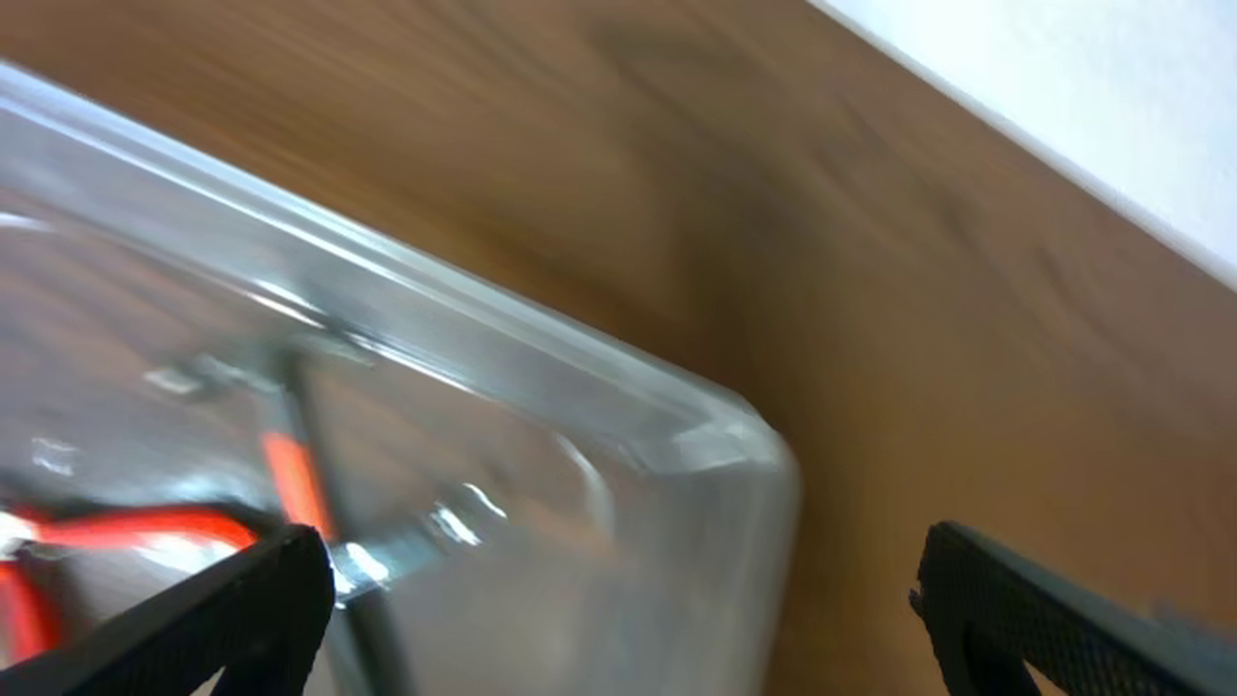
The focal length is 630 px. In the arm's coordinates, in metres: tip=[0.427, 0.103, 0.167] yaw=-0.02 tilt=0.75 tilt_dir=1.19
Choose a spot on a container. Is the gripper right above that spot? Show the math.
Container: at (169, 260)
Spot straight below the gripper: (477, 537)
Error right in the image ≈ -0.127 m
Error up in the image ≈ 0.102 m
Image right, in the arm's axes = (cos(yaw), sin(yaw)) = (cos(-0.02), sin(-0.02)) = (1.000, -0.020)
Image up, in the arm's axes = (-sin(yaw), cos(yaw)) = (0.020, 1.000)
Move = error right × image right + error up × image up = -0.127 × (1.000, -0.020) + 0.102 × (0.020, 1.000) = (-0.125, 0.105) m
New position = tip + move = (0.427, 0.103) + (-0.125, 0.105) = (0.302, 0.208) m
Length of the move = √((-0.125)² + 0.105²) = 0.163 m
Lined up (within 0.02 m)? 0.163 ≥ 0.02, so no
